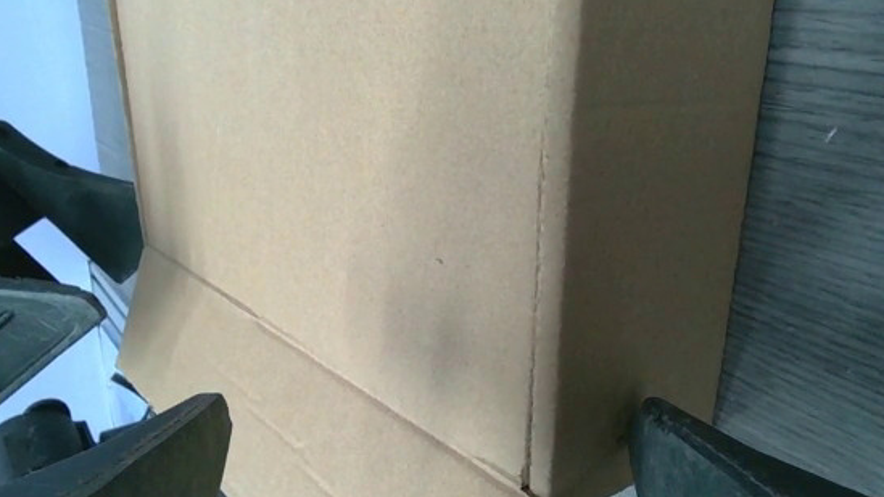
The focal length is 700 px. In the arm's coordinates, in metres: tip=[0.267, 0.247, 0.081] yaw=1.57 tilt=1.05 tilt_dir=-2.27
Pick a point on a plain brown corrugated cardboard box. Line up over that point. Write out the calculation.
Plain brown corrugated cardboard box: at (443, 111)
Going straight down, the gripper lands at: (449, 402)
Gap right in the image ≈ 0.000 m
Gap up in the image ≈ 0.062 m
Image right, in the arm's axes = (cos(yaw), sin(yaw)) = (cos(1.57), sin(1.57)) = (0.001, 1.000)
Image up, in the arm's axes = (-sin(yaw), cos(yaw)) = (-1.000, 0.001)
Move = gap right · image right + gap up · image up = 0.000 · (0.001, 1.000) + 0.062 · (-1.000, 0.001) = (-0.062, 0.000) m
Target = tip + move = (0.267, 0.247) + (-0.062, 0.000) = (0.205, 0.247) m
Distance to move = √((-0.062)² + 0.000²) = 0.062 m
Already lined up (within 0.02 m)? 0.062 ≥ 0.02, so no
